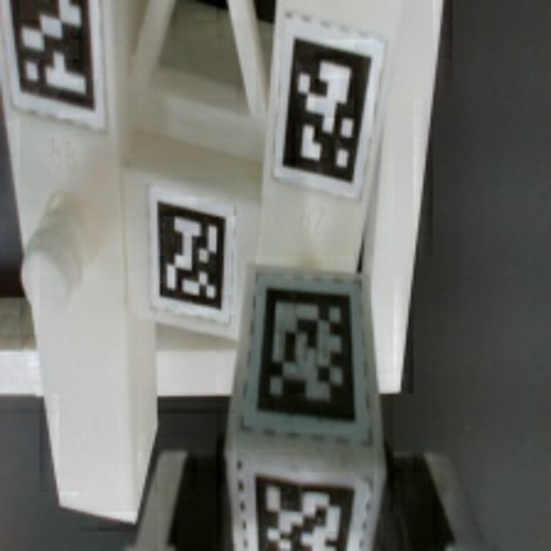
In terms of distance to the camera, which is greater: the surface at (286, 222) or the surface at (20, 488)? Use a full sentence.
In terms of distance to the camera, between the surface at (286, 222) and the surface at (20, 488) the larger belongs to the surface at (20, 488).

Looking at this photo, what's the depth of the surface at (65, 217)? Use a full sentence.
The surface at (65, 217) lies at roughly 11.1 cm from the camera.

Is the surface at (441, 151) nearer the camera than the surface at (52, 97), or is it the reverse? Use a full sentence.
Of the surface at (52, 97) and the surface at (441, 151), the one nearer the lens is the surface at (52, 97).

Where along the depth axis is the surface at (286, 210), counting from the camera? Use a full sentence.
By my estimate, the surface at (286, 210) is 11.0 cm from the camera.

